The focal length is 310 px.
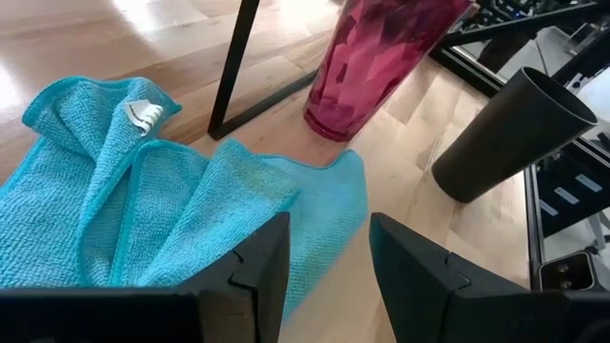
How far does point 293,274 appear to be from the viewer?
181 millimetres

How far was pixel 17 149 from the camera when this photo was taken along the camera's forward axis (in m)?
0.180

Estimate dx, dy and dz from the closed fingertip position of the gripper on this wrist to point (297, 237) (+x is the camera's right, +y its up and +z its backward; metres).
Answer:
(-0.016, -0.022, -0.088)

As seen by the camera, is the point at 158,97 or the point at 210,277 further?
the point at 158,97

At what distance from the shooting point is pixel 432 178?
1.132 feet

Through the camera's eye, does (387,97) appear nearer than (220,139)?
No

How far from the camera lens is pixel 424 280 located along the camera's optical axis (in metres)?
0.068

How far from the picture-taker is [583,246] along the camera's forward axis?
2149mm

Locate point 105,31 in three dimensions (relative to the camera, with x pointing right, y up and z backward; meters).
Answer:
(-0.183, 0.129, -0.277)

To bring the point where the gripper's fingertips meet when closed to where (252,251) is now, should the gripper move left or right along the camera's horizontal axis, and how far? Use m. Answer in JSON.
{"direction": "left", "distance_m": 0.023}

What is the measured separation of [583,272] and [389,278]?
273 mm

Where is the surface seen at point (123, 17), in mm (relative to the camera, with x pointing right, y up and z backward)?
(-181, 154, -301)

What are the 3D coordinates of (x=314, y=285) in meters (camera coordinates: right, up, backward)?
(0.004, -0.069, -0.192)

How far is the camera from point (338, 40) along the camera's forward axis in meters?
0.252

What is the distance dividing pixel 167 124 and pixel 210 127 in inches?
1.27

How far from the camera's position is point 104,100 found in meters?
0.205

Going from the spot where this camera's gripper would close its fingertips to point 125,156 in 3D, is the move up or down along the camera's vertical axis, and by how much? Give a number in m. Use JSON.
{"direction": "up", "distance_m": 0.029}

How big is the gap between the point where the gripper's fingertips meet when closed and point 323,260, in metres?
0.095

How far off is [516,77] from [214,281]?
1.018 feet

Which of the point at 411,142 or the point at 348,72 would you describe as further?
the point at 411,142

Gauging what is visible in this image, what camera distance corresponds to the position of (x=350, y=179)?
0.252 meters

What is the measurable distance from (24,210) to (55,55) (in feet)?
0.479

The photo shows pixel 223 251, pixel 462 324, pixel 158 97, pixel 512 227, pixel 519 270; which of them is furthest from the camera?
pixel 512 227

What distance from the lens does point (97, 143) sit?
18.3 cm

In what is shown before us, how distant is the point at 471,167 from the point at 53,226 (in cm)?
33.3

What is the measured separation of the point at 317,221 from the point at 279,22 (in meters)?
0.339

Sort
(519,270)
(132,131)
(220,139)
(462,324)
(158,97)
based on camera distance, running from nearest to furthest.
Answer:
(462,324)
(132,131)
(158,97)
(220,139)
(519,270)
